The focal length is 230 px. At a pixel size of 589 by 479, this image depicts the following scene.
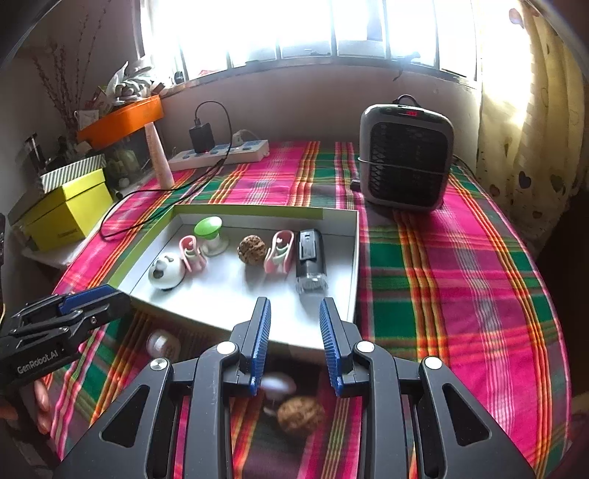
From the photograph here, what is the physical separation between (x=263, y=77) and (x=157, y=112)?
31.4 cm

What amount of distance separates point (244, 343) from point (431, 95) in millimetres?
654

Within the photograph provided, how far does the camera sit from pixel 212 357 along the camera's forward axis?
71 millimetres

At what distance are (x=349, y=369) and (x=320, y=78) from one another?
0.59m

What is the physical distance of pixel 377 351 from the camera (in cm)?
7.4

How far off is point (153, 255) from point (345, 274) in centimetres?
23.1

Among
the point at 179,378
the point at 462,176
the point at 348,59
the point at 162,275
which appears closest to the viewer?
the point at 179,378

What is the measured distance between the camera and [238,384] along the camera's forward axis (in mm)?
65

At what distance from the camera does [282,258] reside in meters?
0.22

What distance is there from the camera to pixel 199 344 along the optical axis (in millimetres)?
170

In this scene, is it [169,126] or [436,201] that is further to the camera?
[169,126]

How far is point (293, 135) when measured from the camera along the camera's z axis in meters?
0.55

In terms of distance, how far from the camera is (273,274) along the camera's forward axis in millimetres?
220

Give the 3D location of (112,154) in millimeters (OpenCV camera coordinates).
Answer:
(-499, -258, 439)

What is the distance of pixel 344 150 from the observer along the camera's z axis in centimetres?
45.3

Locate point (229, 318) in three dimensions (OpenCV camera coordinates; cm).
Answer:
(-5.5, 6.3, 18.7)

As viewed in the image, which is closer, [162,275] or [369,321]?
[369,321]

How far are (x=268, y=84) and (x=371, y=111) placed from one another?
39.1 cm

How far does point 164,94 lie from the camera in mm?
478

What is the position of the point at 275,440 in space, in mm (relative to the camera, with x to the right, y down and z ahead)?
(-11, 131, 112)

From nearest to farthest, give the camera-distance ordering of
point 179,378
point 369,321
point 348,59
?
point 179,378 → point 369,321 → point 348,59

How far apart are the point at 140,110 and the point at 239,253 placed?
53.3cm

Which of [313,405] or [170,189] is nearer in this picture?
[313,405]
